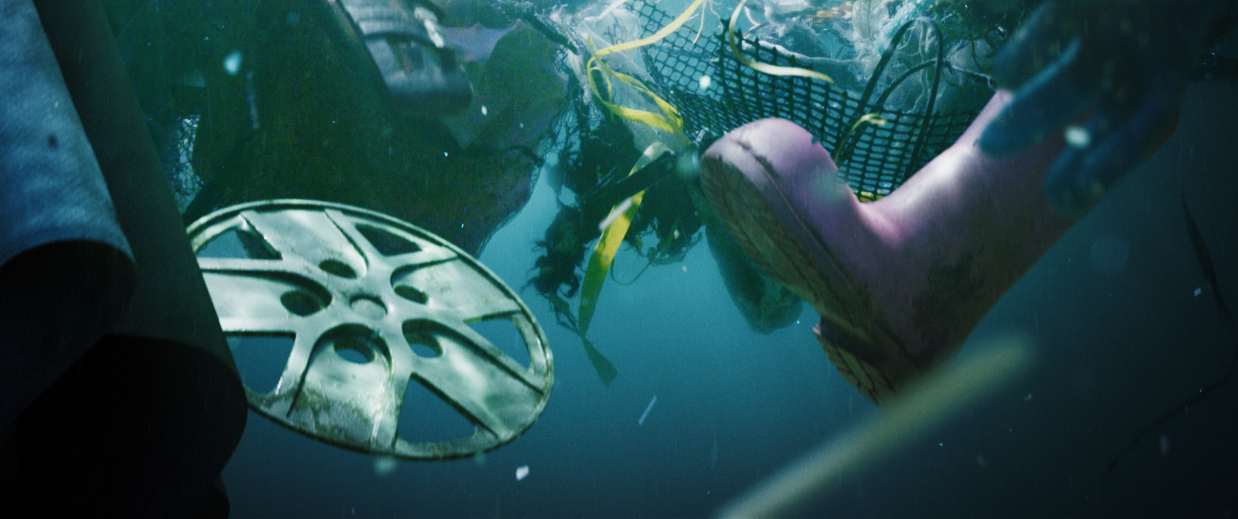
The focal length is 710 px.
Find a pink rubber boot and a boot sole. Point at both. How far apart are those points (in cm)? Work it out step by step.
Pink rubber boot: at (887, 244), depth ~ 61.6 cm
Boot sole: at (790, 269), depth ~ 64.6 cm
Gap across the image ~ 8.0 cm
Depth gap = 64.6 - 61.6 = 3.0 cm
Straight-line distance = sqrt(gap across the image**2 + depth gap**2) = sqrt(8.0**2 + 3.0**2) = 8.5 cm
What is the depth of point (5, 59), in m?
0.417
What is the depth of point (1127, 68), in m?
0.490
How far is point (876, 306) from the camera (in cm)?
60.8
